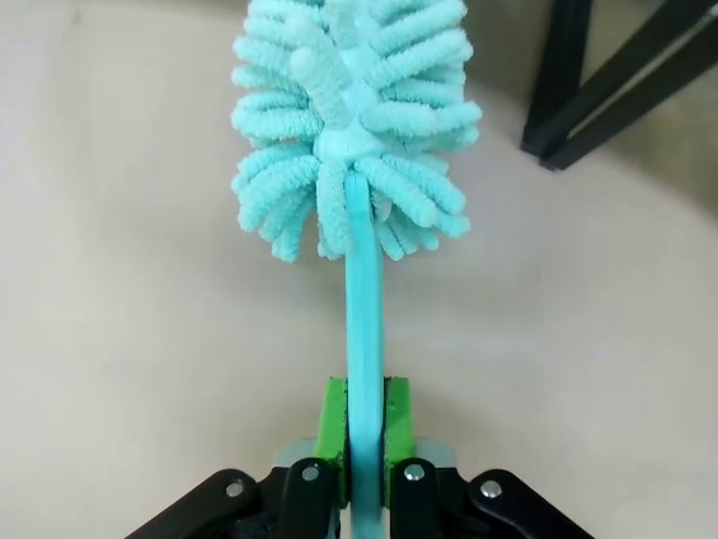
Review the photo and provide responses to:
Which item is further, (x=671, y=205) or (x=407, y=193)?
(x=671, y=205)

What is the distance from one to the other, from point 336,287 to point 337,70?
0.356 feet

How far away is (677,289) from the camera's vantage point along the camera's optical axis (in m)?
0.200

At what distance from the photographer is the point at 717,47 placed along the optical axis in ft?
0.272

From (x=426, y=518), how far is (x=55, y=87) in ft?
0.900

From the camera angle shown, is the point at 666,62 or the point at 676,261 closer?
the point at 666,62

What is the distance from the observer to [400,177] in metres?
0.113

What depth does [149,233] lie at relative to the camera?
0.664 feet

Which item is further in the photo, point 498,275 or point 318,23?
point 498,275

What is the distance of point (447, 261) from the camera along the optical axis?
0.660ft

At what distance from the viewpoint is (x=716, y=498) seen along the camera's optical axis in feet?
0.627

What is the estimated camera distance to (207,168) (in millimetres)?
205

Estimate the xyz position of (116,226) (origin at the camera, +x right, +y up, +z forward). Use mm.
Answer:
(-118, 22, 203)

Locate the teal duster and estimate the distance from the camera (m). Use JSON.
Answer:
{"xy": [352, 117], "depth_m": 0.114}

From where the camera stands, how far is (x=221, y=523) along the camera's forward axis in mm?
82

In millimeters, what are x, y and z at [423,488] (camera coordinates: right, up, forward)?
(14, -47, 91)

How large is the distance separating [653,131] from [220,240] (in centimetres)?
23.1

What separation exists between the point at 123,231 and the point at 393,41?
0.516 feet
